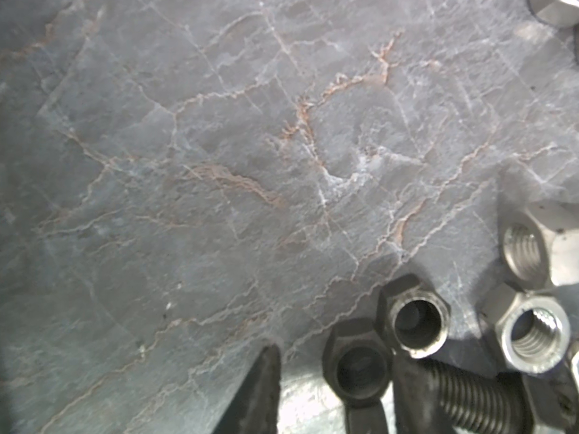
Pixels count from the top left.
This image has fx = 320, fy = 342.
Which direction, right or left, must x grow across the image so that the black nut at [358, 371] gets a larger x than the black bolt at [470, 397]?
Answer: Left.
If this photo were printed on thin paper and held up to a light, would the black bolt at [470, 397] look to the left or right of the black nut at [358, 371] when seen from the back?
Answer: Left.
